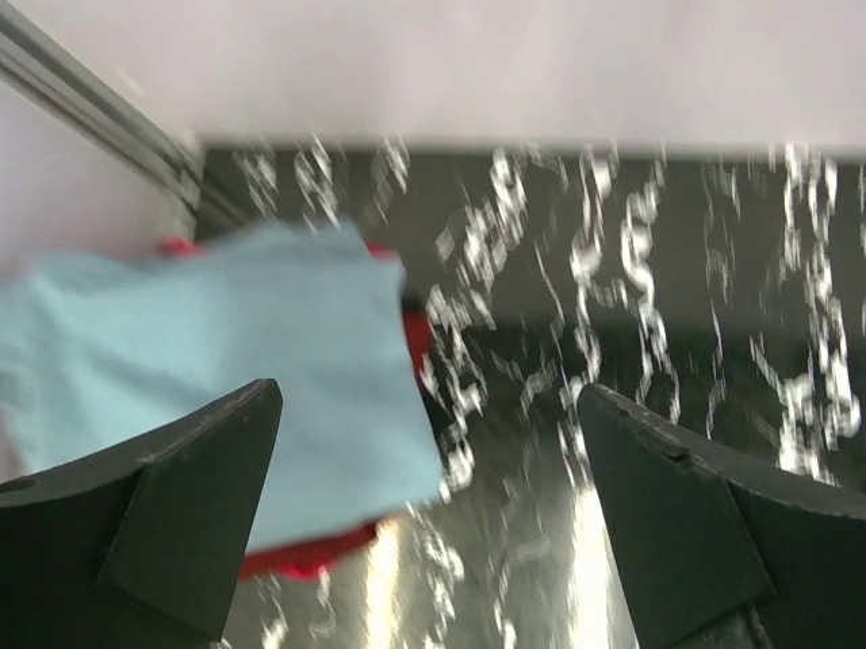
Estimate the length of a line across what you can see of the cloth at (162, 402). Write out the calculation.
Physical size ≈ 24.1 cm
Edges: (10, 424), (412, 366)
Apparent size = sqrt((412 - 10)^2 + (424 - 366)^2) = 406 px
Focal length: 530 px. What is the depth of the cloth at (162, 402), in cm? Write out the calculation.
Distance from the camera = focal length * physical size / apparent size = 530 * 24.1 / 406 = 31.5 cm
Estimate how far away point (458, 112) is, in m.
0.398
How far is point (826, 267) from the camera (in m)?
0.404
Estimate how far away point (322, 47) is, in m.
0.335
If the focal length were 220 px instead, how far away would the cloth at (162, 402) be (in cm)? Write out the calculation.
Distance from the camera = focal length * physical size / apparent size = 220 * 24.1 / 406 = 13.1 cm
